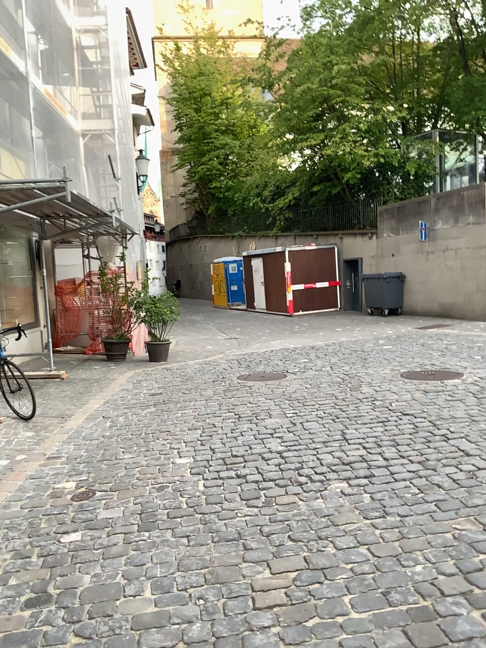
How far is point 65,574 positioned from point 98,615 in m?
0.42

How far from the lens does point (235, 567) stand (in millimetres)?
2707

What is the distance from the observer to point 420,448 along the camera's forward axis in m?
4.21

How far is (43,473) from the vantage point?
4.14 metres

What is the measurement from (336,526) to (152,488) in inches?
53.2

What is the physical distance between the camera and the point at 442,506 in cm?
320

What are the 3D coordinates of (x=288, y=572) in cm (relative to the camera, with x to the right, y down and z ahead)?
(22, 122, 263)

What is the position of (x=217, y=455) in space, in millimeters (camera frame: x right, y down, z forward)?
(-211, 1072, 4340)

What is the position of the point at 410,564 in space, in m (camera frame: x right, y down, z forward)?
(0.80, 1.17, 2.62)

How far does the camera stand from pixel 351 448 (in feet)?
14.2

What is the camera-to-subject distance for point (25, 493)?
3.79 meters

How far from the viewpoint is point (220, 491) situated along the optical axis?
364cm

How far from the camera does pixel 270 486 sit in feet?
12.1

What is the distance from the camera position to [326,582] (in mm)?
2529
